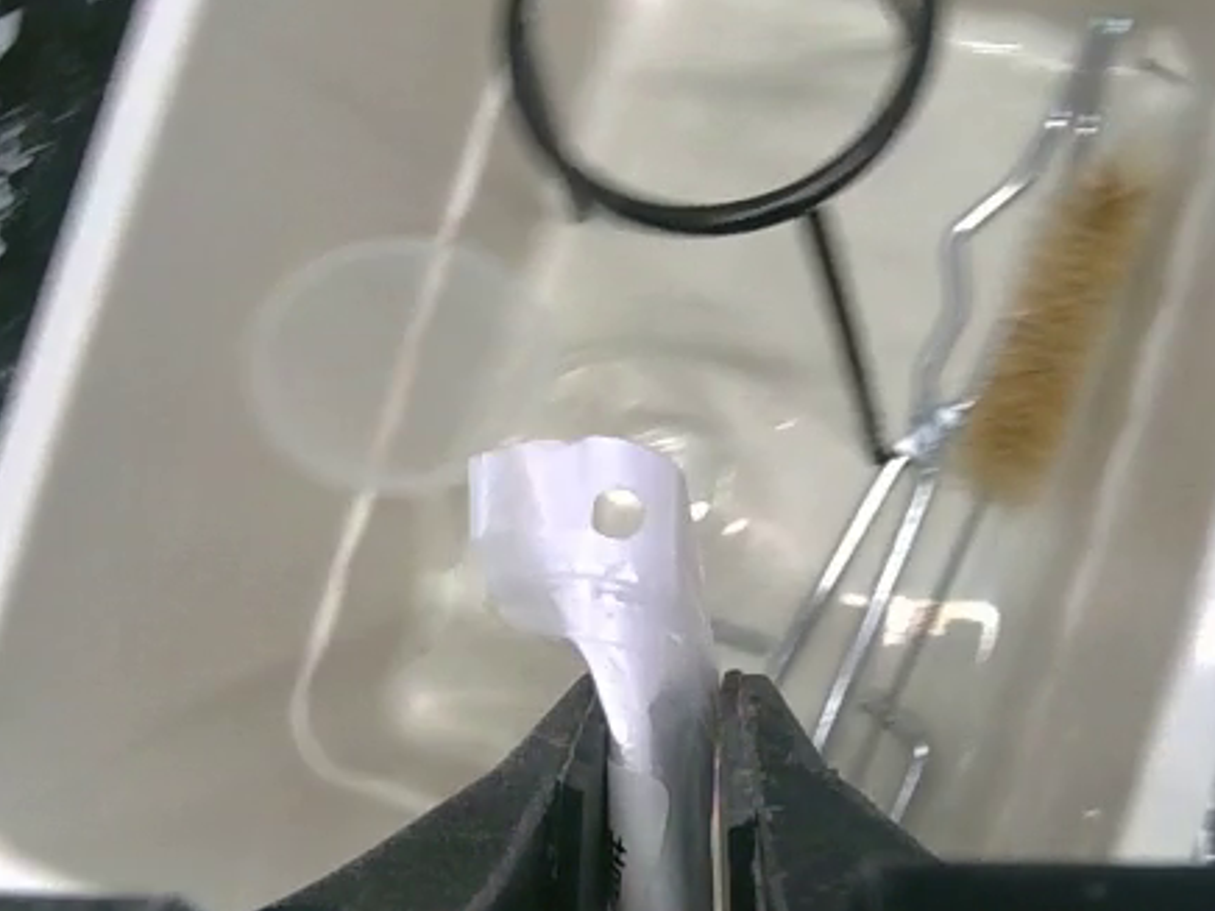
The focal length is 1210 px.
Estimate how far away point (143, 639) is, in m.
0.239
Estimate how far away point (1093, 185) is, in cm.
31.8
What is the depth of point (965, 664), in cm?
32.0
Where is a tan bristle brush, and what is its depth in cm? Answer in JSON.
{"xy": [1085, 252], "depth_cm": 31.2}
